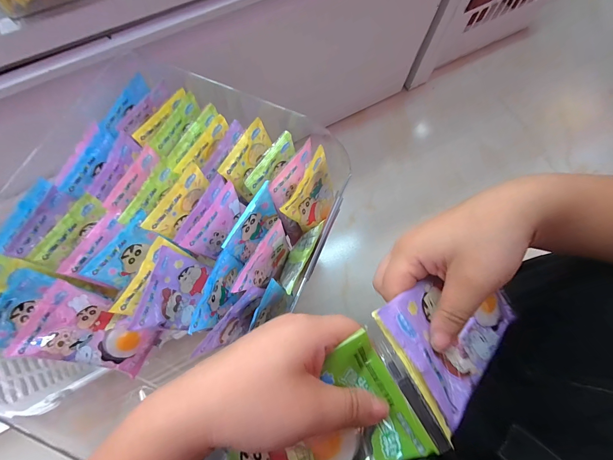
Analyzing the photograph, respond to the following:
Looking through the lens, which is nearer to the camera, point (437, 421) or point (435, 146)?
point (437, 421)

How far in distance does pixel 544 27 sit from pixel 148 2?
1028mm

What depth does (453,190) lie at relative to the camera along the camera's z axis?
68.4 centimetres

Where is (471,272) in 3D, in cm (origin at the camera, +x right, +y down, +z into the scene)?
(9.8, 2.5, 17.1)

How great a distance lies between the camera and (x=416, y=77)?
2.365 ft

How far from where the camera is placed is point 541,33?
82.7cm

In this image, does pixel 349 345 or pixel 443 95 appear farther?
pixel 443 95

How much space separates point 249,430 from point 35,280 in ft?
0.90

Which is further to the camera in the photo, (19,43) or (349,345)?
(19,43)

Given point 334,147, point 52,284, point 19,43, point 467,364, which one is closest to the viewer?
point 467,364

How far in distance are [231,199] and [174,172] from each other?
0.07 meters

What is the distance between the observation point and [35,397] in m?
0.44

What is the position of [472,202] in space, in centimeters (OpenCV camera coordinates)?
(10.6, -1.7, 18.3)

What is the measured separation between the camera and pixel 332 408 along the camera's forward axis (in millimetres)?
146

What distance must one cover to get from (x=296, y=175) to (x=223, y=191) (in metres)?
0.08

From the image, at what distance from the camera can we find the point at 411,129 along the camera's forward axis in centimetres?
71.5

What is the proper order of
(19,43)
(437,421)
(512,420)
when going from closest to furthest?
(437,421) → (512,420) → (19,43)

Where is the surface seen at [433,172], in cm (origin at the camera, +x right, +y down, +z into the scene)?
(30.7, -13.9, 69.6)

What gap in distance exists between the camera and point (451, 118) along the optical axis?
71.1 centimetres

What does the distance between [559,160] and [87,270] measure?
927mm

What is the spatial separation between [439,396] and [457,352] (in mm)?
34

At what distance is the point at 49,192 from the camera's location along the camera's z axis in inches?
11.26

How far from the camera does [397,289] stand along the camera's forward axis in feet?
0.63
